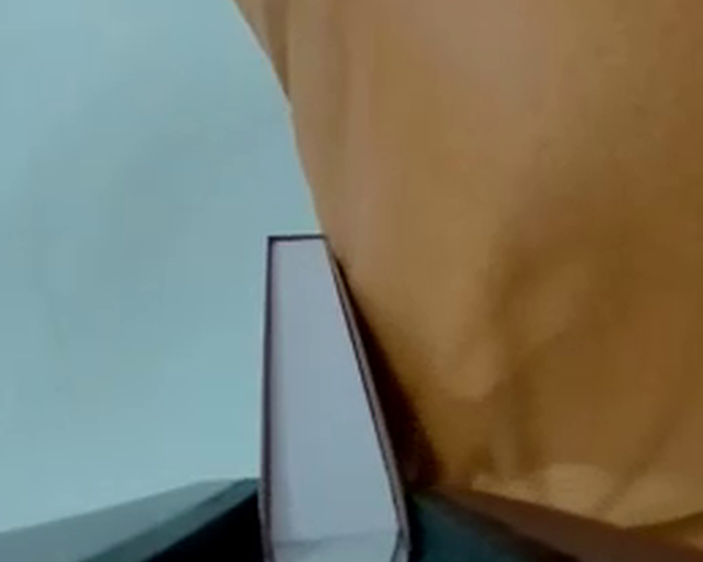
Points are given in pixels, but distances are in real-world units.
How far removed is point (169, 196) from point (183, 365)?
155 mm

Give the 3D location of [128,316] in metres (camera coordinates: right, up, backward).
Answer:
(-0.196, -0.031, -0.334)

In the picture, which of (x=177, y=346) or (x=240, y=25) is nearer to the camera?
(x=177, y=346)

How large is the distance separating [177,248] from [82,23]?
1.045ft

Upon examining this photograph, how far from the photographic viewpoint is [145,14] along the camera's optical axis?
1.275 ft

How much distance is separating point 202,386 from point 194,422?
3.1 centimetres

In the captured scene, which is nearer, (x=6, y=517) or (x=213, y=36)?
(x=6, y=517)

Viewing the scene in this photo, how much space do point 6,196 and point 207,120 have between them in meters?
0.23

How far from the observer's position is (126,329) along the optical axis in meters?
0.33

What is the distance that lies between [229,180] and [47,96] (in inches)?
9.54

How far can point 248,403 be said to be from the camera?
332 mm

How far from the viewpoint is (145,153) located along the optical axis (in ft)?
1.18

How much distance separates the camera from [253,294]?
0.35 meters

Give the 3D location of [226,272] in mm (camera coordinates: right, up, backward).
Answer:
(-109, 7, -350)

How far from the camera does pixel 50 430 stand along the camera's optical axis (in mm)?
307

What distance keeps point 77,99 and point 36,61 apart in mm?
94

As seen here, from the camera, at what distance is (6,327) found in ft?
1.04

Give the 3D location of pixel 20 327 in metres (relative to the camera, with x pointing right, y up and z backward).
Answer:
(-0.310, -0.044, -0.319)

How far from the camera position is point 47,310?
32.6 centimetres

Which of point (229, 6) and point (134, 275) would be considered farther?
point (229, 6)

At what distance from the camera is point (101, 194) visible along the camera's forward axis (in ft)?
1.15
